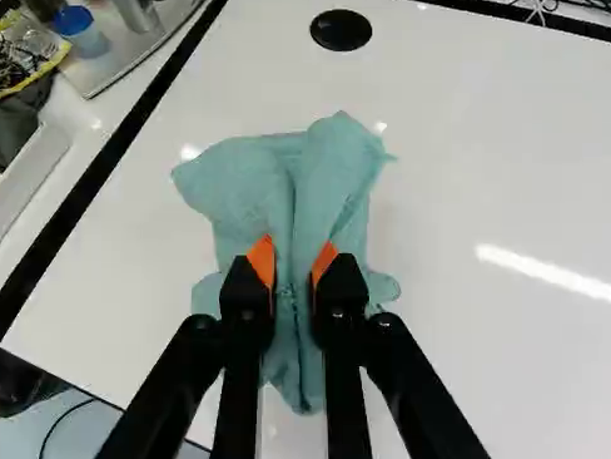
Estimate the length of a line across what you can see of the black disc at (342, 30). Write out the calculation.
Actual size ~ 8.6 cm
Edge pixels: (311, 30), (371, 30)
Apparent size = 371 - 311 = 60 px
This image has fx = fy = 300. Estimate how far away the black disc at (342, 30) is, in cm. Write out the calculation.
Distance = focal length * actual size / apparent size = 300 * 8.6 / 60 = 43.0 cm
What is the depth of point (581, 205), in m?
0.307
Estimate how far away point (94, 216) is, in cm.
30.6
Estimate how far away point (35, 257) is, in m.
0.333
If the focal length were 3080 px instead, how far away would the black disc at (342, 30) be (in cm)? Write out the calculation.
Distance = focal length * actual size / apparent size = 3080 * 8.6 / 60 = 441.5 cm
